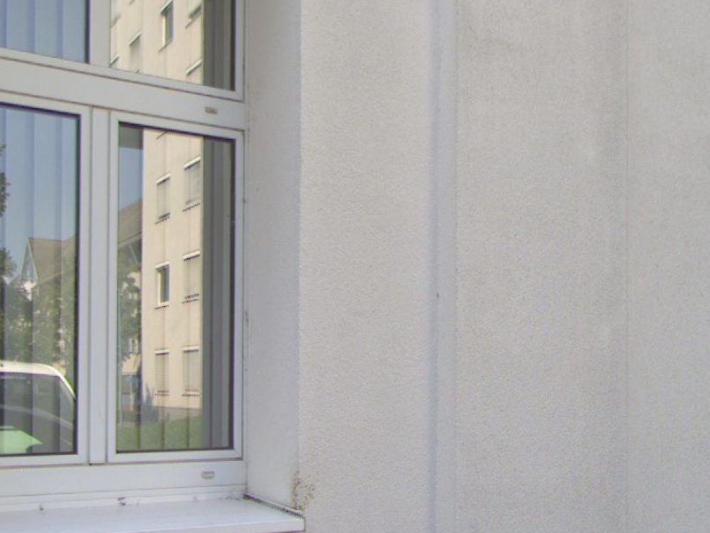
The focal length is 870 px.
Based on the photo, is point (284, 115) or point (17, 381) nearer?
point (284, 115)

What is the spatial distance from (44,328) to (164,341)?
0.55m

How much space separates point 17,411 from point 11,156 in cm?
95

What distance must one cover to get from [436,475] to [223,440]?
804 mm

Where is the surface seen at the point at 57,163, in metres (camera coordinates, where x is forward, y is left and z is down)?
(3.17, 1.09, -0.36)

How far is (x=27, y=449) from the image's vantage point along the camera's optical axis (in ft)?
10.5

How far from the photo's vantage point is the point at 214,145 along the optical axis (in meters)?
3.42

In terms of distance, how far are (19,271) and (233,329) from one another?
2.89 ft

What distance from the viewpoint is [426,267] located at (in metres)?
3.29

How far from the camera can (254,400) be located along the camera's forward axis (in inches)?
122

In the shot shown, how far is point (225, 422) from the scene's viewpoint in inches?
126

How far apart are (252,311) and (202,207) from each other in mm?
849

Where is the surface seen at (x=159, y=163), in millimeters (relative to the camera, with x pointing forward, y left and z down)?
(3760, 844, -419)

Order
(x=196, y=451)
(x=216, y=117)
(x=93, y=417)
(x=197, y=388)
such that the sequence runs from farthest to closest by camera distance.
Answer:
(x=197, y=388) → (x=216, y=117) → (x=196, y=451) → (x=93, y=417)

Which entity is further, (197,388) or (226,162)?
(197,388)

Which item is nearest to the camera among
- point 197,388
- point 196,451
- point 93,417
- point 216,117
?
point 93,417

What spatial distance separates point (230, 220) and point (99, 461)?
0.98 meters

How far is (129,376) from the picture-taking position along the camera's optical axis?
3.55 m

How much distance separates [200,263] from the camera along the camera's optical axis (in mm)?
3763

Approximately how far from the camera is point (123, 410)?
347 cm

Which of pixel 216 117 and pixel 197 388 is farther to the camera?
pixel 197 388

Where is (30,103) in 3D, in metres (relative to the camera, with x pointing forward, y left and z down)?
(3.04, 1.13, -0.54)

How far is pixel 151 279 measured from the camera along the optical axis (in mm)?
3517
